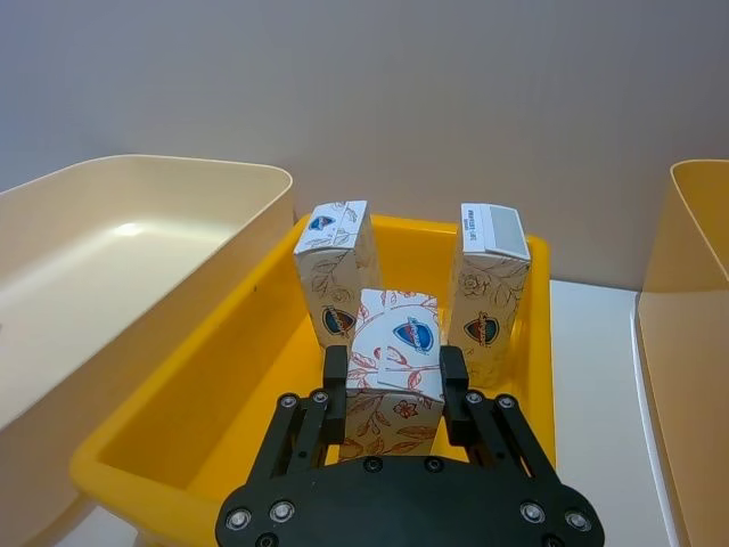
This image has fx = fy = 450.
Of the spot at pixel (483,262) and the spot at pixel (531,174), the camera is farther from the spot at pixel (531,174).
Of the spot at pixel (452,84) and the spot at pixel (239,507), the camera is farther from the spot at pixel (452,84).
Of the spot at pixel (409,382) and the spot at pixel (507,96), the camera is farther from the spot at pixel (507,96).
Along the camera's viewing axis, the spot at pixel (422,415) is 16.2cm out.
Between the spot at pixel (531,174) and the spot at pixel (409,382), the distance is 25.2cm.
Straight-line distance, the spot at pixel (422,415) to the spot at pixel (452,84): 26.4cm.
